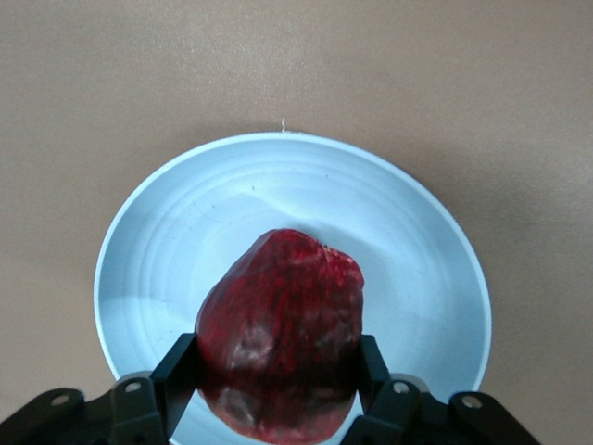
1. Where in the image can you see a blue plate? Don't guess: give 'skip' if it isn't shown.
column 177, row 222
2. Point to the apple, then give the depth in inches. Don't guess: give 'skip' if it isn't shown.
column 281, row 334, 5 inches
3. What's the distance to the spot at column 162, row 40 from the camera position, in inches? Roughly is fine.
7
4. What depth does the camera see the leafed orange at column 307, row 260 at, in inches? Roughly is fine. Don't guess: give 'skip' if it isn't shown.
skip
